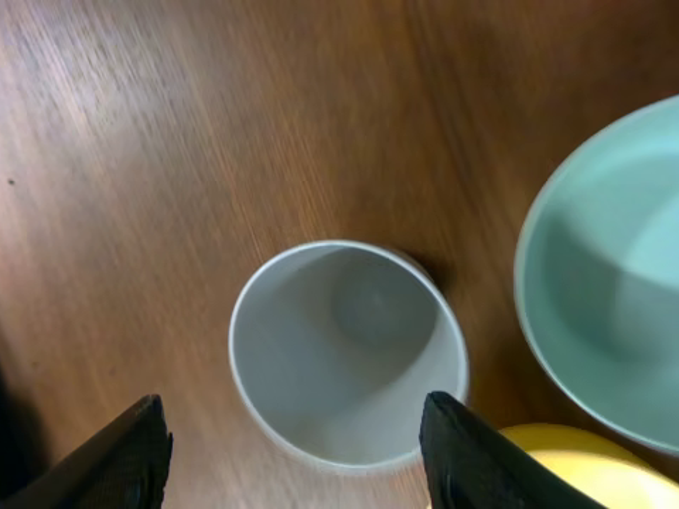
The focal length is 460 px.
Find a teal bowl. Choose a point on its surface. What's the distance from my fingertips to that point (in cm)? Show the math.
Where the fingertips would meet: pixel (295, 418), depth ~ 9.5 cm
Teal bowl: pixel (638, 269), depth ~ 19.0 cm
Forward = object depth - fingertip depth = 19.0 - 9.5 = 9.5 cm
Right of the fingertips ~ 14.2 cm
Down from the fingertips ~ -2.8 cm
Total distance = sqrt(forward**2 + right**2 + down**2) = sqrt(9.5**2 + 14.2**2 + (-2.8)**2) = 17.3 cm
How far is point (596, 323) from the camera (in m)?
0.197
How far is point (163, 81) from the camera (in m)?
0.248
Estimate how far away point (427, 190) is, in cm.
21.3
